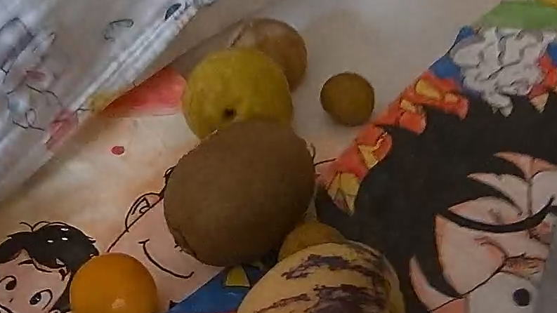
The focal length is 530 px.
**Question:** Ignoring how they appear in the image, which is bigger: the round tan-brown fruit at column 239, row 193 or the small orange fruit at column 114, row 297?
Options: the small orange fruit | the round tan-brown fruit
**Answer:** the round tan-brown fruit

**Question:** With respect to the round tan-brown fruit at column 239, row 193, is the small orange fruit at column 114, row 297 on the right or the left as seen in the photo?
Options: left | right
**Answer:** left

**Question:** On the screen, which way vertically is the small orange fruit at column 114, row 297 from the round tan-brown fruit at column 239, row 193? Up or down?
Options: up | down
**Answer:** down

